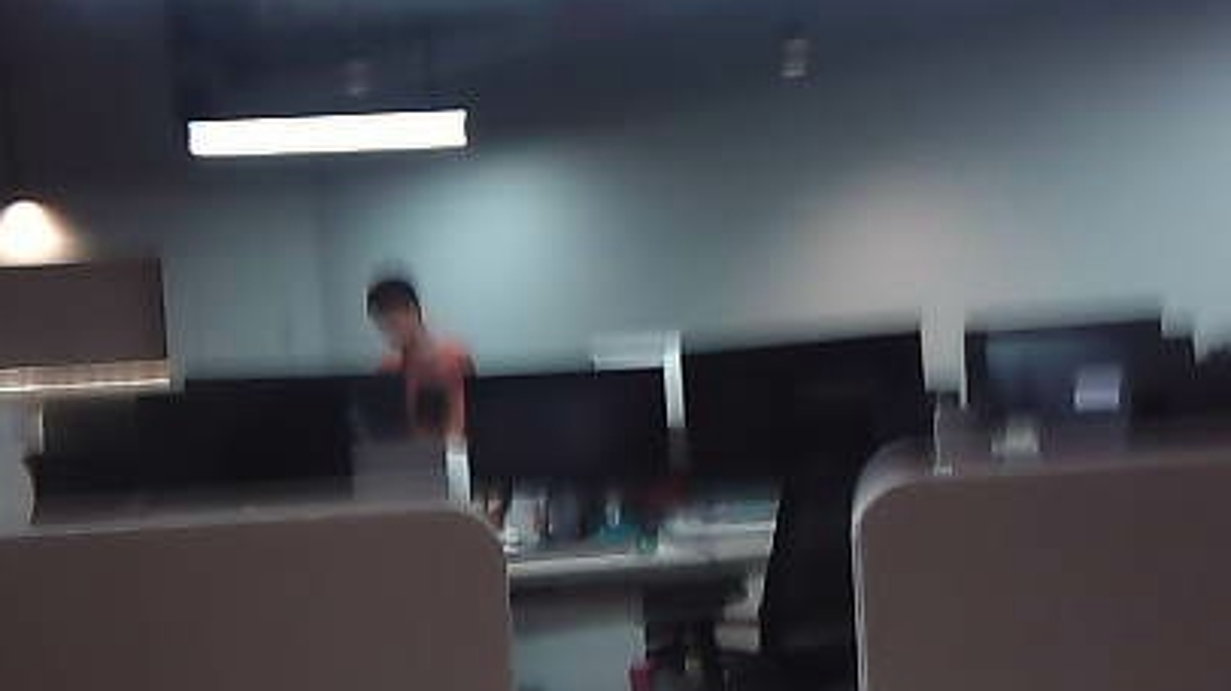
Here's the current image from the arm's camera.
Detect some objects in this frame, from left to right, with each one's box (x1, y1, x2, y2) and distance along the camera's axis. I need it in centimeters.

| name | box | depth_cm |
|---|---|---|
| black computer monitor | [139, 376, 355, 491] | 293.5 |
| white linear ceiling light | [188, 109, 467, 158] | 500.8 |
| black computer monitor | [467, 370, 670, 485] | 413.6 |
| black computer monitor | [682, 330, 931, 482] | 396.8 |

